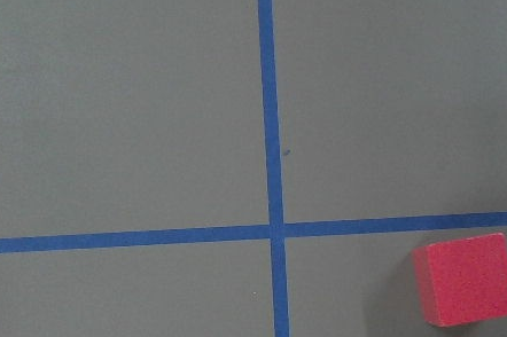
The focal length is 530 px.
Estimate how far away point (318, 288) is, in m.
0.372
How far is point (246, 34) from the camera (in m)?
0.382
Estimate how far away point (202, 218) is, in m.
0.374
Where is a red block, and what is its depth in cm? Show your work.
Location: (463, 274)
Edge pixels: (457, 240), (472, 321)
Size in the image = √((472 − 457)² + (321 − 240)²) = 82 px
True size ≈ 5.0 cm
Depth = focal length × true size ÷ size in the image = 530 × 5.0 ÷ 82 = 32.3 cm
